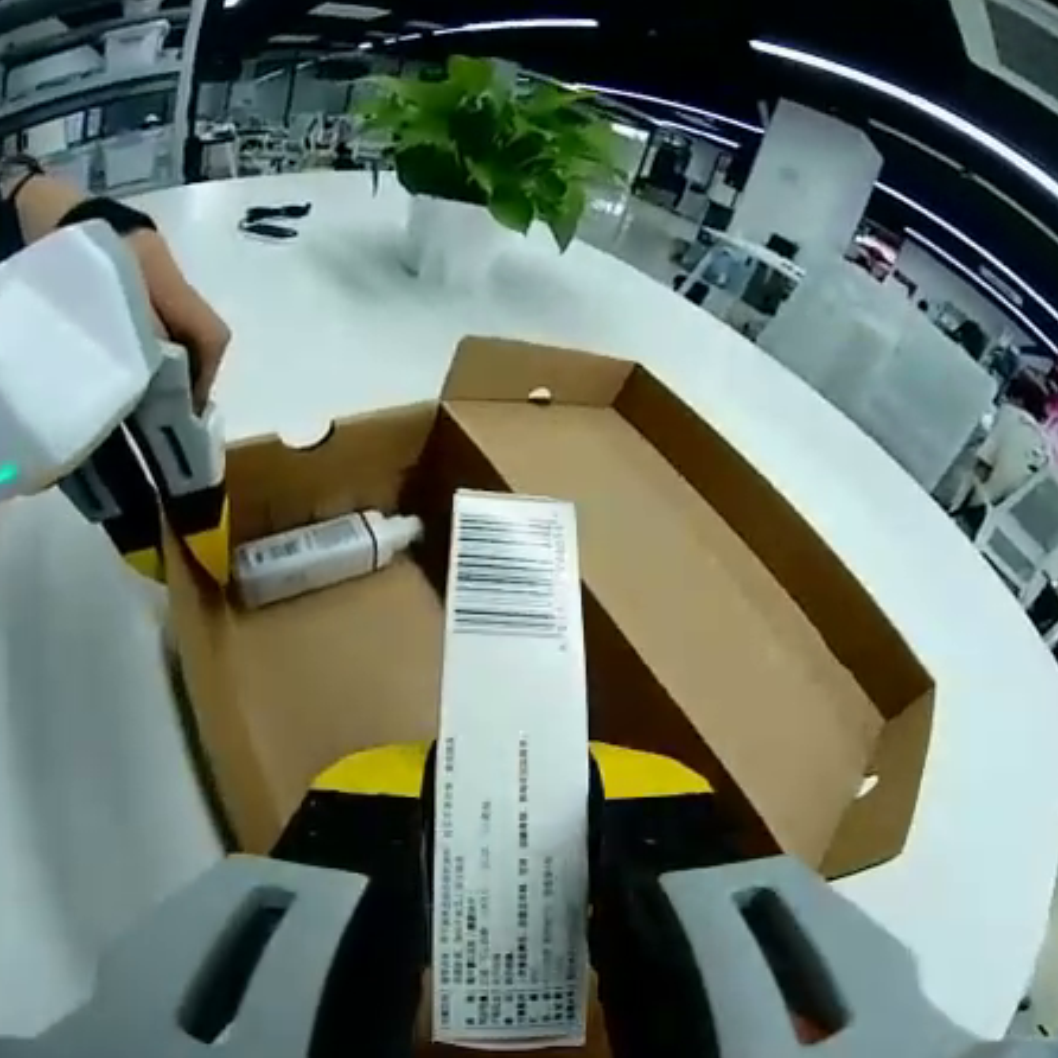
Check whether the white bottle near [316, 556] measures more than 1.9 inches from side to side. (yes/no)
no
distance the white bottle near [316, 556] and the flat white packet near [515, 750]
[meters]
0.198 meters
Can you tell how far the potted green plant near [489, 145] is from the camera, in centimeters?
48.5 centimeters
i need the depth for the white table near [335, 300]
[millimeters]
546 millimeters
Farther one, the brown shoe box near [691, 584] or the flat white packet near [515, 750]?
the brown shoe box
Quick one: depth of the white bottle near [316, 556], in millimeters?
255 millimeters
